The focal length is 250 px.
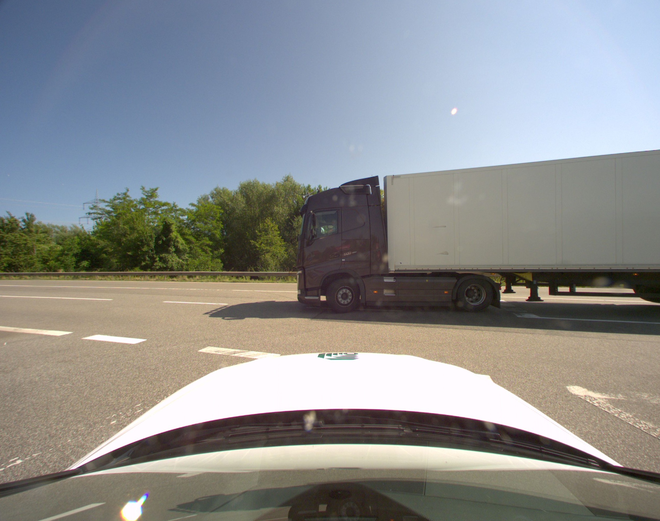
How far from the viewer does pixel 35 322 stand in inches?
266

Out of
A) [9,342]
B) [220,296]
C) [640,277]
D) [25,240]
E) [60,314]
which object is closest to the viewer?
[9,342]

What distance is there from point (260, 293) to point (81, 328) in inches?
250

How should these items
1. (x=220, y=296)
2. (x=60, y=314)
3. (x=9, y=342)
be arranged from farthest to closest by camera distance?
(x=220, y=296), (x=60, y=314), (x=9, y=342)

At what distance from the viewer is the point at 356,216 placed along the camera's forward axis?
287 inches

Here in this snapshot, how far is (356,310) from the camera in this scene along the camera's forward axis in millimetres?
7267

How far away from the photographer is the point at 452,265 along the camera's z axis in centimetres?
700

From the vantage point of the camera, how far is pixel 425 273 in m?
9.43

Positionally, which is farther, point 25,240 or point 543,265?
point 25,240

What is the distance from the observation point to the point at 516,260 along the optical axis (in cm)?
686

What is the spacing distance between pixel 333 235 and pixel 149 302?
8.25m

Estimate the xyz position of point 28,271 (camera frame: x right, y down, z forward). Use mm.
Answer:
(-36346, 1511, 29346)

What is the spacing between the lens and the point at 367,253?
718cm

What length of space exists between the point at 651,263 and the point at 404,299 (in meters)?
5.75

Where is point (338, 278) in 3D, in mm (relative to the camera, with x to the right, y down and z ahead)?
(129, 611, 7788)

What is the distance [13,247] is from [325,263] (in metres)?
45.3

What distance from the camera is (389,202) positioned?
7453 millimetres

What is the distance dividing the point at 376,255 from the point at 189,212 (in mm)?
32578

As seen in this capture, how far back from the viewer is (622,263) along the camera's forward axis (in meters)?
6.01

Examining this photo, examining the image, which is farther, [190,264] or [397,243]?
[190,264]

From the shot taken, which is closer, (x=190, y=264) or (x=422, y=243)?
(x=422, y=243)

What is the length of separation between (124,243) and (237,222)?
40.9 feet

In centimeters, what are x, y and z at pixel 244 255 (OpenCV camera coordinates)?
(-1368, -55, 3747)
